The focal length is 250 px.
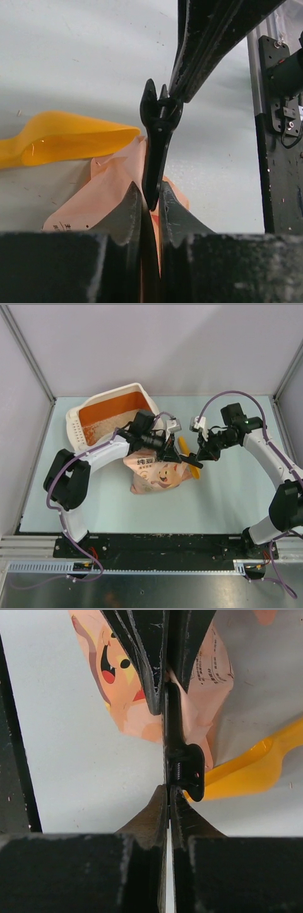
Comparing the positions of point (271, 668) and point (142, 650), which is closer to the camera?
point (142, 650)

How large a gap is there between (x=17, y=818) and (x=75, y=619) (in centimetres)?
27.8

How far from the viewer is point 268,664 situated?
11.21 inches

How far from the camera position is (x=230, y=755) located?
29.6 centimetres

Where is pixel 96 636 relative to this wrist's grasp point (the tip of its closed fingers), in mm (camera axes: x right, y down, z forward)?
(-61, -131, 79)

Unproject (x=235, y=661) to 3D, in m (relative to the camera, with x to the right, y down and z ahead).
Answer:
(0.102, -0.122, 0.294)

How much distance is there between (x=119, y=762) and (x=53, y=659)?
0.173 metres

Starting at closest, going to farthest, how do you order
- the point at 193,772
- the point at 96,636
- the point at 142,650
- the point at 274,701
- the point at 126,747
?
the point at 142,650 → the point at 193,772 → the point at 96,636 → the point at 274,701 → the point at 126,747

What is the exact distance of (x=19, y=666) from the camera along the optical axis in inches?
14.38

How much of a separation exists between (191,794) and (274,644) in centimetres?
24.1

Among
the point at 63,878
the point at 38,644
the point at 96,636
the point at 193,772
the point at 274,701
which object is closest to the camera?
the point at 63,878

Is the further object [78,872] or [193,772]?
[193,772]

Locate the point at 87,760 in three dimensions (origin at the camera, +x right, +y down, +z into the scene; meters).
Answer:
(-0.085, -0.001, 0.341)

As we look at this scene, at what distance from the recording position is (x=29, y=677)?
362 millimetres

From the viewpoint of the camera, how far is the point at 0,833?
37.0cm

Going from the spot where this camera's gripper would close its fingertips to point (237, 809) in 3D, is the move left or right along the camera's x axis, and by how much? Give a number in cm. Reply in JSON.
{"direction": "right", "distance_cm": 9.4}

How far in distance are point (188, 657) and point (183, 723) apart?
39 millimetres

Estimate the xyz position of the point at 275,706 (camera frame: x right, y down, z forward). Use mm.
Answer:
(148, -66, 283)

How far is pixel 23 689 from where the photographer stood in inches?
14.34

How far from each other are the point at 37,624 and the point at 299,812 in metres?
0.425

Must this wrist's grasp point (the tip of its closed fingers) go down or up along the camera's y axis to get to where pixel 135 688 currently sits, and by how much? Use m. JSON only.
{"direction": "up", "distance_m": 0.079}

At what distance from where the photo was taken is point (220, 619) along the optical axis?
297 millimetres

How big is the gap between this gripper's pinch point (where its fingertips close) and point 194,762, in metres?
0.023

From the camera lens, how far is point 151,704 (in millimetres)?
157

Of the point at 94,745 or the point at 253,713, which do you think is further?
the point at 94,745

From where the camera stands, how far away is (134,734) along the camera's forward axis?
211 mm

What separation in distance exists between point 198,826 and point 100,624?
0.672ft
